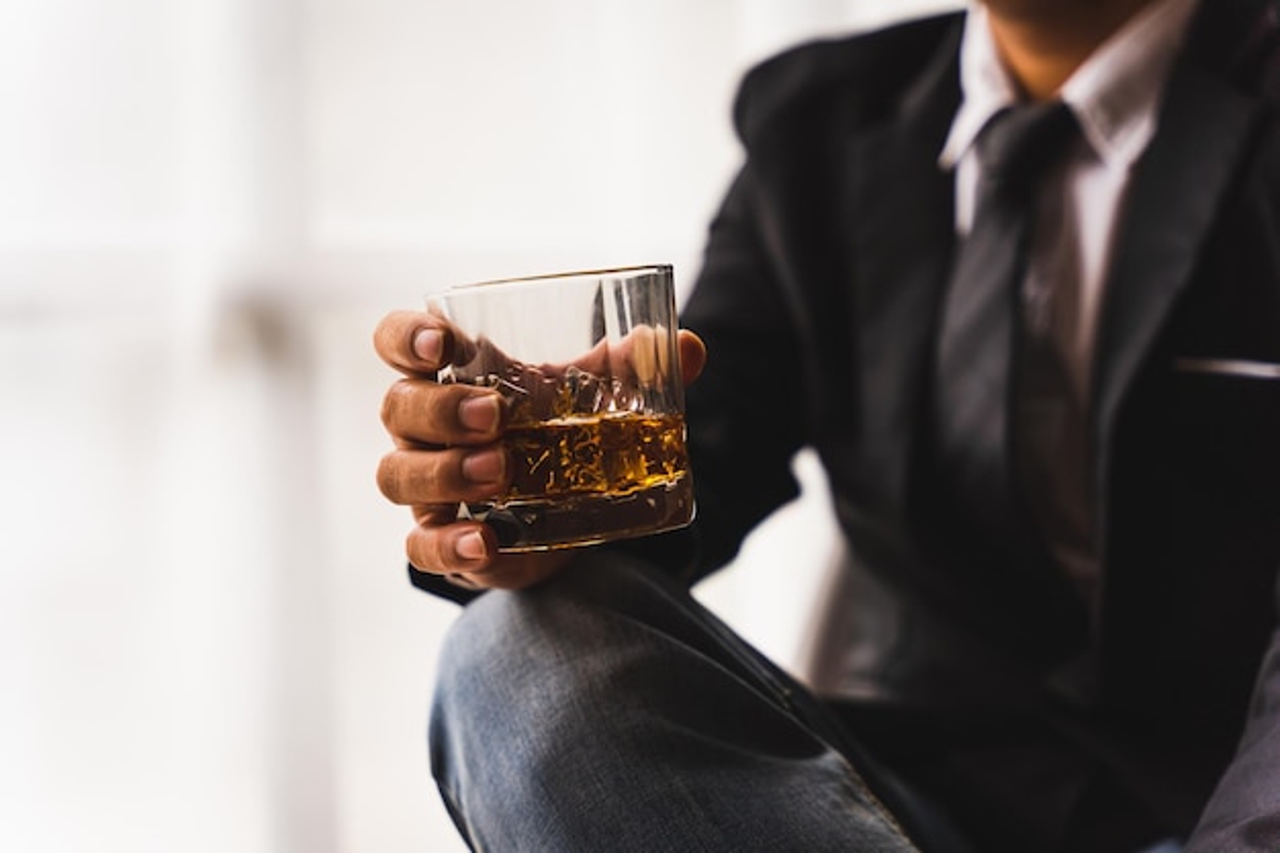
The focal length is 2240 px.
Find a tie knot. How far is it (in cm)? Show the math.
Position in the image: (1025, 142)
Edge pixels: (984, 172), (1070, 109)
Size in the image = √((1070 − 984)² + (172 − 109)²) = 107 px
Actual size ≈ 4.9 cm
Depth = focal length × actual size / size in the image = 2240 × 4.9 / 107 = 102.6 cm
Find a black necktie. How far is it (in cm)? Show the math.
Position in the image: (992, 316)
Edge pixels: (964, 512), (1021, 107)
Size in the image = √((1021 − 964)² + (512 − 107)²) = 409 px
Actual size ≈ 18.8 cm
Depth = focal length × actual size / size in the image = 2240 × 18.8 / 409 = 103.0 cm
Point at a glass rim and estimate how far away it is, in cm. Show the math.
Position in the image: (565, 277)
Edge pixels: (428, 295), (673, 268)
Size in the image = √((673 − 428)² + (295 − 268)²) = 246 px
Actual size ≈ 8.9 cm
Depth = focal length × actual size / size in the image = 2240 × 8.9 / 246 = 81.0 cm
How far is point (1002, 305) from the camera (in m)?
1.02
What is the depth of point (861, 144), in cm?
111.2
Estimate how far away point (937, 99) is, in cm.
110.4
